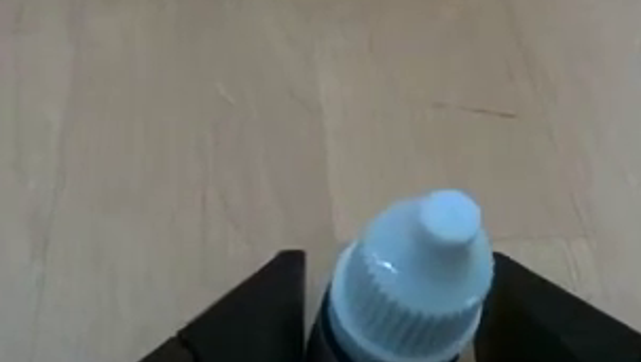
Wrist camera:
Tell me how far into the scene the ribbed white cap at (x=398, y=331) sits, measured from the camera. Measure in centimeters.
6.7 centimeters.
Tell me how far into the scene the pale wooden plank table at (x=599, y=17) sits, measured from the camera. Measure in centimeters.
13.0 centimeters.
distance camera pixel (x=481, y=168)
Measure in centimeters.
10.9 centimeters.
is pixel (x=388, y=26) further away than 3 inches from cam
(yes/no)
Yes.
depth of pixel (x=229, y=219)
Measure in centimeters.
9.8 centimeters.
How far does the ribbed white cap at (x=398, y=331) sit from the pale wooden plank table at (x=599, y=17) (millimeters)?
90 millimeters.
